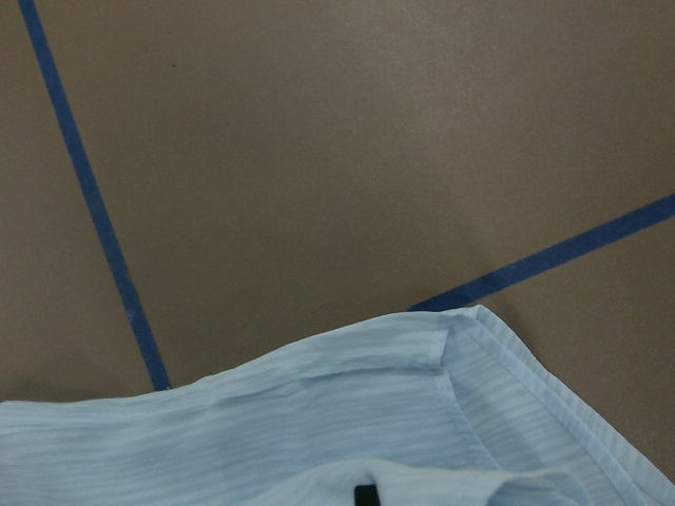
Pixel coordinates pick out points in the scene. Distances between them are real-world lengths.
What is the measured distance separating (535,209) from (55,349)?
0.266 metres

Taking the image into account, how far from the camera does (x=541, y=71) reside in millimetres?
243

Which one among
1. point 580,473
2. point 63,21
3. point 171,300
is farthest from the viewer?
point 63,21

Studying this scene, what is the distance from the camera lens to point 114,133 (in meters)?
0.282

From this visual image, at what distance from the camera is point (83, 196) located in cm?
27.9

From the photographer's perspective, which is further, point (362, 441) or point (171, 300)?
point (171, 300)

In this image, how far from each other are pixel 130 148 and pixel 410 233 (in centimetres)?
16.7

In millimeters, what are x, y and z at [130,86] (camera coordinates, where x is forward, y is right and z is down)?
(284, -121, -96)

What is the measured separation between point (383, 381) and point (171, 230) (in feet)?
0.458

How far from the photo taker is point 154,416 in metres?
0.252

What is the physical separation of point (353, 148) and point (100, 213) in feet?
0.485

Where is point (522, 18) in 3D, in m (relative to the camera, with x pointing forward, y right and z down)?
(0.248, 0.093, -0.119)

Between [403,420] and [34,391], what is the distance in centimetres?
20.3

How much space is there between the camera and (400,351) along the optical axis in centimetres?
23.7

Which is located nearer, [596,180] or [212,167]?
[596,180]

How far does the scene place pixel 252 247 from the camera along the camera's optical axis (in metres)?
0.259

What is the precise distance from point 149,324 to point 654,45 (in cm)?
29.4

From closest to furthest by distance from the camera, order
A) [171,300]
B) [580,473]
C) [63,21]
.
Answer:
[580,473] < [171,300] < [63,21]

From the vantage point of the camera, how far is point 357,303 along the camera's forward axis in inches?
9.71

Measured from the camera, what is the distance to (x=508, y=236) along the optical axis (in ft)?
0.778

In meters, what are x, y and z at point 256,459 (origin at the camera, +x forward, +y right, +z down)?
(0.242, -0.041, 0.103)

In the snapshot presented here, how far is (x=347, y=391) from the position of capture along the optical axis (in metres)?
0.239

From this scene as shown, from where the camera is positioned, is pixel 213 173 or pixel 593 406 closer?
pixel 593 406
